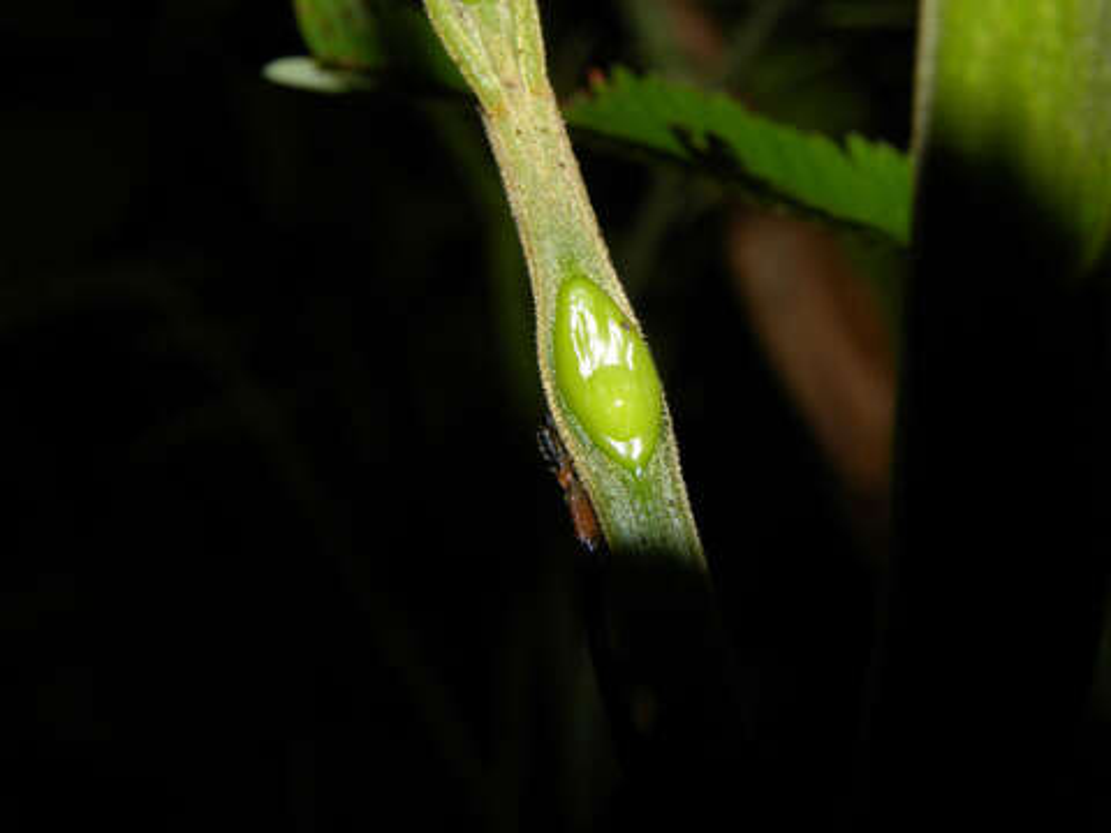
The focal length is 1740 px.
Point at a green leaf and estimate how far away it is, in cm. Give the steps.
Position in the image: (755, 151)
Edge pixels: (575, 100), (908, 202)
Span in the image = √((908 − 575)² + (202 − 100)²) = 348 px
Real span ≈ 1.1 cm
Depth = focal length × real span / span in the image = 1740 × 1.1 / 348 = 5.5 cm
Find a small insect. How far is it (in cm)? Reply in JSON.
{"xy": [570, 487], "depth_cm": 3.7}
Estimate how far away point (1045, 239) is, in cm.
4.1
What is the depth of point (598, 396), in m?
0.035
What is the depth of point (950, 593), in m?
0.043
